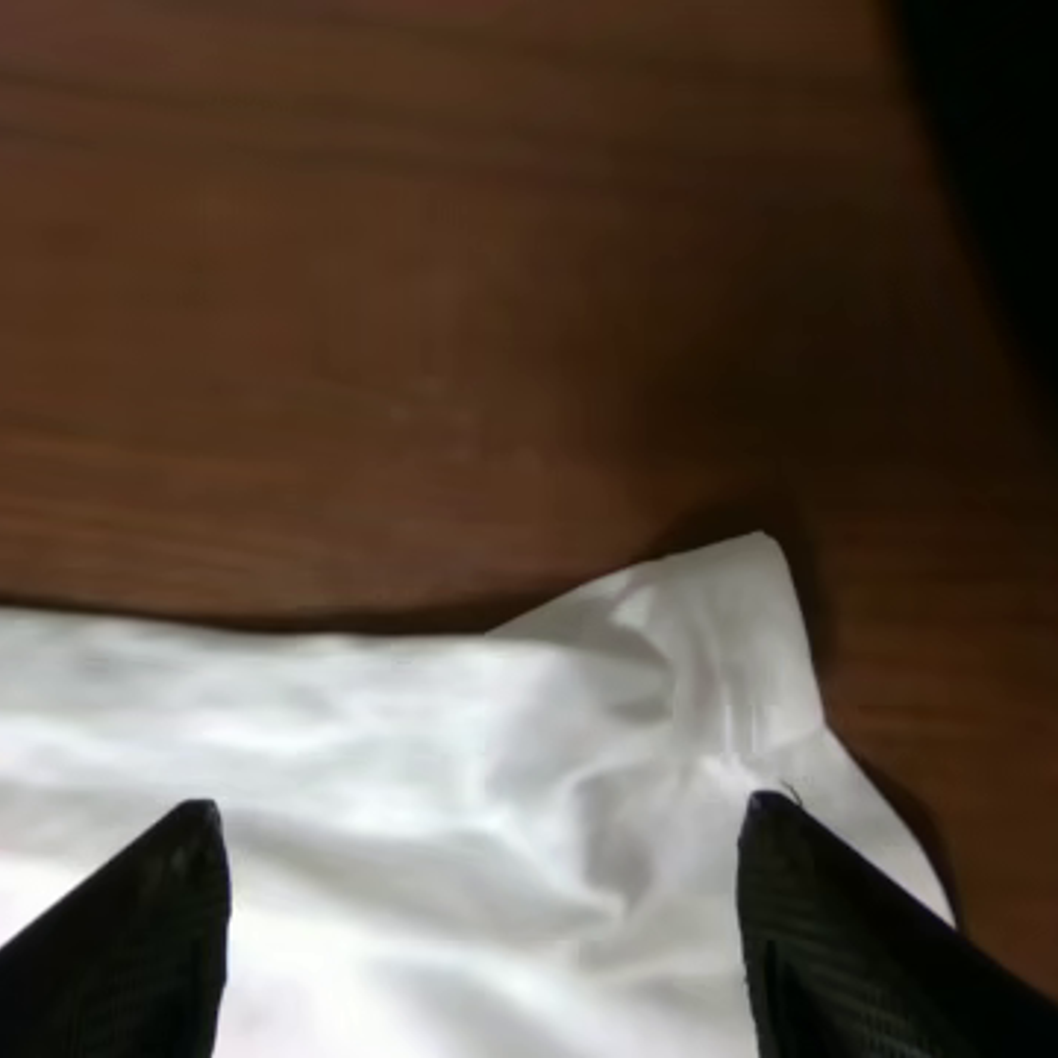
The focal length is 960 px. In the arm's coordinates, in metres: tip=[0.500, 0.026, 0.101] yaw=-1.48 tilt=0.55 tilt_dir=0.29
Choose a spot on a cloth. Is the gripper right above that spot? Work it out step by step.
Cloth: pixel (474, 853)
Where the gripper would land: (533, 758)
Gap right in the picture ≈ -0.012 m
Gap up in the picture ≈ -0.021 m
Picture right, in the arm's axes = (cos(yaw), sin(yaw)) = (cos(-1.48), sin(-1.48)) = (0.091, -0.996)
Picture up, in the arm's axes = (-sin(yaw), cos(yaw)) = (0.996, 0.091)
Move = gap right × picture right + gap up × picture up = -0.012 × (0.091, -0.996) + (-0.021) × (0.996, 0.091) = (-0.022, 0.010) m
Goal = tip + move = (0.500, 0.026) + (-0.022, 0.010) = (0.478, 0.036) m
Length of the move = √((-0.022)² + 0.010²) = 0.024 m
Lined up (within 0.02 m)? 0.024 ≥ 0.02, so no
